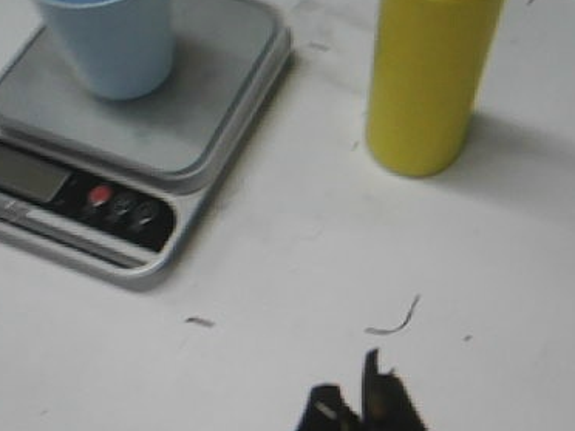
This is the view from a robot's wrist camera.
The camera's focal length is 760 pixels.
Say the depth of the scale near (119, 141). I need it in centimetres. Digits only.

44.5

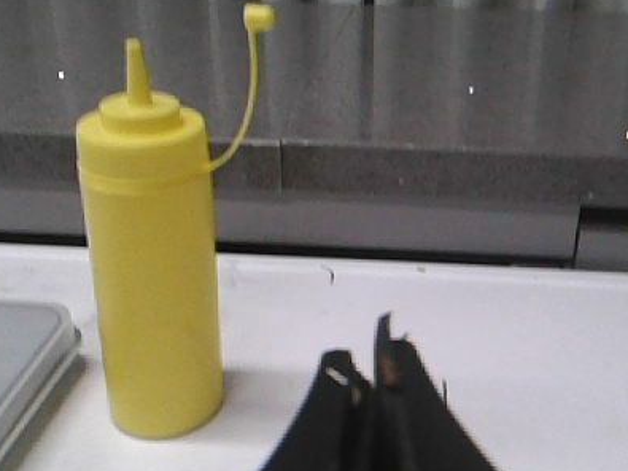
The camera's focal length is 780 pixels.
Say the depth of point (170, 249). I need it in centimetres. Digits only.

38.7

